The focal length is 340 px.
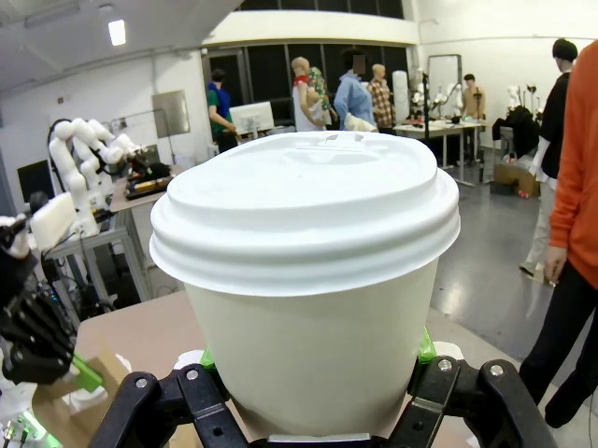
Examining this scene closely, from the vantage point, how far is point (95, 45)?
3745 millimetres

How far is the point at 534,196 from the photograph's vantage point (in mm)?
3722

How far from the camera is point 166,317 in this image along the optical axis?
78.1 cm

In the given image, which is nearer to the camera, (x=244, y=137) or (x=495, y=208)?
(x=495, y=208)

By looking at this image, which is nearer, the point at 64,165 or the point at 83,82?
the point at 64,165

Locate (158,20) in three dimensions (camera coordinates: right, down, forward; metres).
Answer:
(-1.795, -2.708, 3.472)

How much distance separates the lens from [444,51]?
6232mm

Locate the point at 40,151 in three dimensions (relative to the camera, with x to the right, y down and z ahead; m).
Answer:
(-4.761, -1.494, 4.848)

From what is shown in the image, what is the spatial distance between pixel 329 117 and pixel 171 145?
3.88 metres

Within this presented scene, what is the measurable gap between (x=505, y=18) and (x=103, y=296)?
24.434 feet

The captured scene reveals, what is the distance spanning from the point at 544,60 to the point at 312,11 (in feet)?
15.12

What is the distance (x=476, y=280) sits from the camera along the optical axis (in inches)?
90.68

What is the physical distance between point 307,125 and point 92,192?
6.872ft

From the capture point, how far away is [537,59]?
4442mm

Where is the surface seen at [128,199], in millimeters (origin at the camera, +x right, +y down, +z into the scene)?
(-1077, -211, 1956)

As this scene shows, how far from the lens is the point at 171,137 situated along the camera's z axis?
19.422ft

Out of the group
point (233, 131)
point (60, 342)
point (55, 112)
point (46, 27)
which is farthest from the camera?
point (55, 112)

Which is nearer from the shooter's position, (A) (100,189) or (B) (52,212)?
(B) (52,212)

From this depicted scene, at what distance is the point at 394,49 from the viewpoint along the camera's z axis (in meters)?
6.82

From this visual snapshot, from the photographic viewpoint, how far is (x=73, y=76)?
472.7 centimetres

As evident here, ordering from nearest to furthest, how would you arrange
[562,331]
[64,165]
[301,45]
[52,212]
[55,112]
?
[52,212] < [562,331] < [64,165] < [55,112] < [301,45]

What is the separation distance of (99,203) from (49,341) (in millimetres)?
2805

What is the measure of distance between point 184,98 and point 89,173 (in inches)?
153.50
